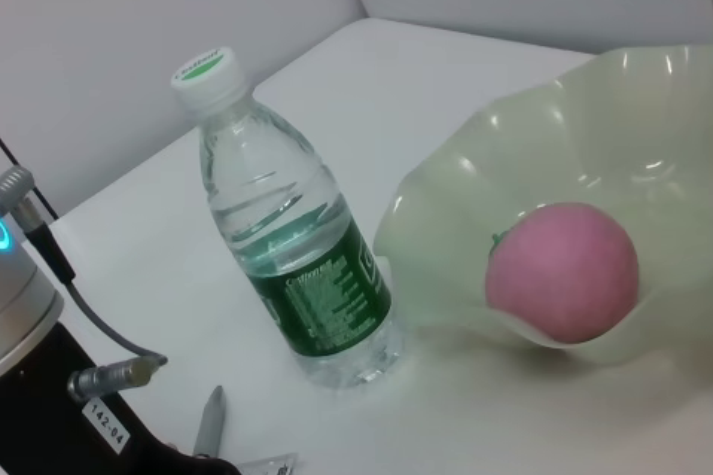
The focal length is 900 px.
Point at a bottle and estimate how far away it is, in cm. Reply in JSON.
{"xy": [298, 250], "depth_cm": 41.1}
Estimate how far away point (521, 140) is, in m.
0.494
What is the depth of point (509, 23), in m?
0.694
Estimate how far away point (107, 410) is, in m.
0.317
